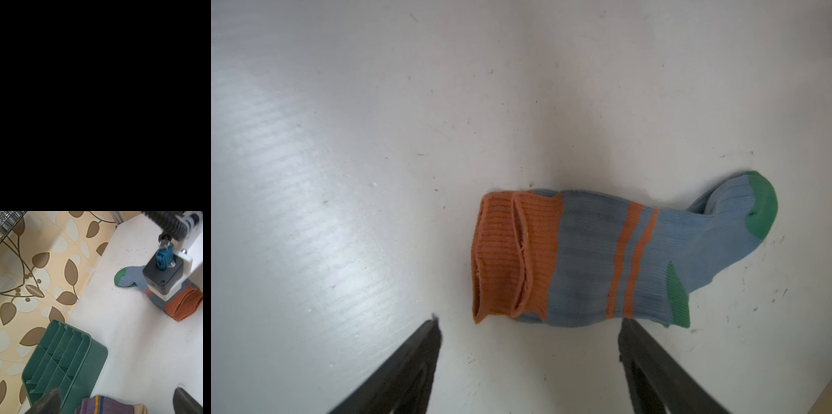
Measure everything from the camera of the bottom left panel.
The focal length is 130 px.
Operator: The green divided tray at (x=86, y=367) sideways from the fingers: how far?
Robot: Left 8 centimeters.
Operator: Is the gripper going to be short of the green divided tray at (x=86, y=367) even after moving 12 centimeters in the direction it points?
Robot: Yep.
